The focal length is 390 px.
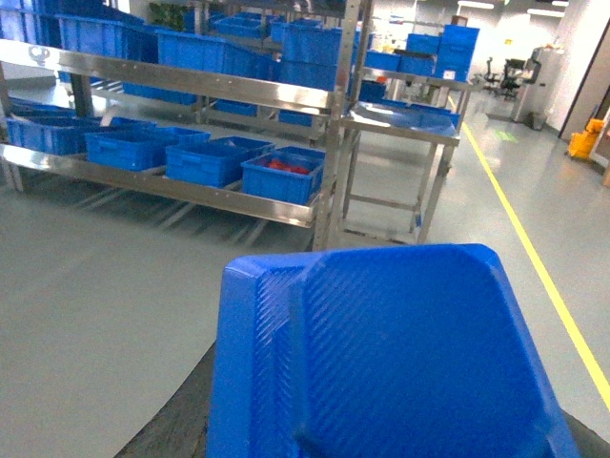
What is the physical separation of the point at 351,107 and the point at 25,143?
1815mm

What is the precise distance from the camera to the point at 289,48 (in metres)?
2.04

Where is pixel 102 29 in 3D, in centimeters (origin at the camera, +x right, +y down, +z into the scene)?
(-95.9, -94.8, 173.5)

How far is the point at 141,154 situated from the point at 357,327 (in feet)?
7.27

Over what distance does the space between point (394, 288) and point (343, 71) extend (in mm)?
1757

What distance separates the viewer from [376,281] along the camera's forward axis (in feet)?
0.22

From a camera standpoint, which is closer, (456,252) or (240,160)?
(456,252)

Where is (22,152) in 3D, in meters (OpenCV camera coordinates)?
(-1.615, -0.477, 2.121)

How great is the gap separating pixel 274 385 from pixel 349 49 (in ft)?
5.82

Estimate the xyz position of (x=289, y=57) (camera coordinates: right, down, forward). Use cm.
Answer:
(-13.4, -96.4, 204.9)

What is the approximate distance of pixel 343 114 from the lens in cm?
181.9

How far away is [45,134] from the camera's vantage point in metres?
2.06

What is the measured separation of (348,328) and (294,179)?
1835 millimetres

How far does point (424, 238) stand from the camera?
6.604 ft

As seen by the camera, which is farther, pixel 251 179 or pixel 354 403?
pixel 251 179

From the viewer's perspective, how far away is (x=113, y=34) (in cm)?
173.7

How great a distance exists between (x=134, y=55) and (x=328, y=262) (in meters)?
2.15

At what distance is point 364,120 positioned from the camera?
1.84 m

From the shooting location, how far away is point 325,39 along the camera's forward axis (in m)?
1.99

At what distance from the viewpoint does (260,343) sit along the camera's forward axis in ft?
0.23

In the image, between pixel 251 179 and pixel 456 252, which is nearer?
pixel 456 252
